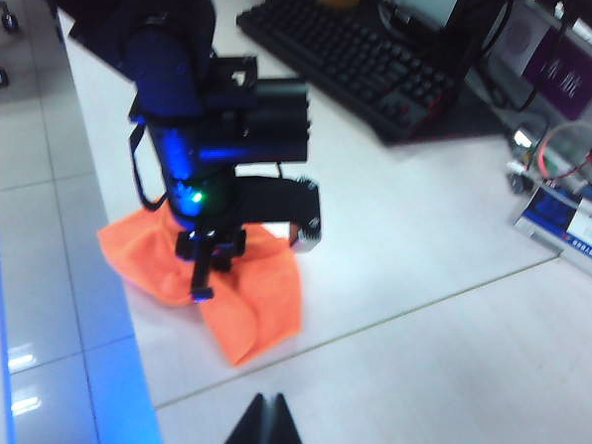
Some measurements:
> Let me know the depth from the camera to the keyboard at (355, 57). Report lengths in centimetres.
68.9 cm
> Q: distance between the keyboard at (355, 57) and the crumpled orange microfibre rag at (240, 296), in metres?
0.436 m
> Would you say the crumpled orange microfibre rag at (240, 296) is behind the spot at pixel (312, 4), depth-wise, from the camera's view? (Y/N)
N
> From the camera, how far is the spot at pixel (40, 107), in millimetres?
1801 mm
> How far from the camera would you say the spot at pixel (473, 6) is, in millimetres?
625 mm
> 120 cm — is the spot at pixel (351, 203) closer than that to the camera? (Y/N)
Y
